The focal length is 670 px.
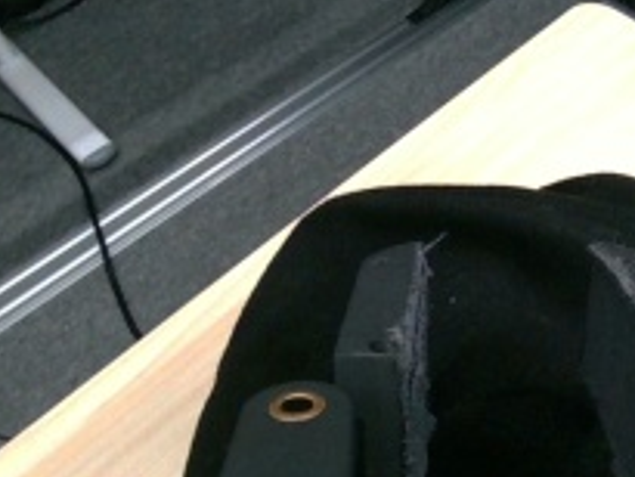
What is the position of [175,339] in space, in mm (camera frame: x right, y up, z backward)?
(-82, -60, -422)

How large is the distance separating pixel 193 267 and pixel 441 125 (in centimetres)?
82.9

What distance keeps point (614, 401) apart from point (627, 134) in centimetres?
41.3

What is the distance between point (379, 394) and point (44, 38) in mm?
1704

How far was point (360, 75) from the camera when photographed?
1.42 m

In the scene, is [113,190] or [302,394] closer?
[302,394]

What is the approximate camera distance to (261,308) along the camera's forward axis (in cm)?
17.0

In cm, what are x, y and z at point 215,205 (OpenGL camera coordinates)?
(-18.0, 5.9, -130.1)

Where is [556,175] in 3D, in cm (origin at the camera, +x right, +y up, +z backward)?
(16.2, 4.4, -44.0)

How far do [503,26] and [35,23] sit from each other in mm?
1036

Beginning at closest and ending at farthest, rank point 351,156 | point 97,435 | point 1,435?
point 97,435 → point 1,435 → point 351,156

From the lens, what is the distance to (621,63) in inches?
18.95

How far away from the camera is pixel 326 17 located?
1.53 m

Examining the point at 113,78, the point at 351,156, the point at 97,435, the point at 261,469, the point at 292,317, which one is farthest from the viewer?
the point at 113,78

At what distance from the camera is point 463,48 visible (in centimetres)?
142.5

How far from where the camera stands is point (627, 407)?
8.2 centimetres

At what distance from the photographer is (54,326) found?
48.03 inches

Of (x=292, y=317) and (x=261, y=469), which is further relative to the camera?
(x=292, y=317)

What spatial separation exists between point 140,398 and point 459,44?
3.979 feet

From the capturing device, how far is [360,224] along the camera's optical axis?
0.567 feet

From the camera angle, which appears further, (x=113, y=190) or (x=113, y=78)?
(x=113, y=78)

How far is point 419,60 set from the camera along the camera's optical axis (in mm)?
1421

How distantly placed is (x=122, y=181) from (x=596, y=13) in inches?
40.67
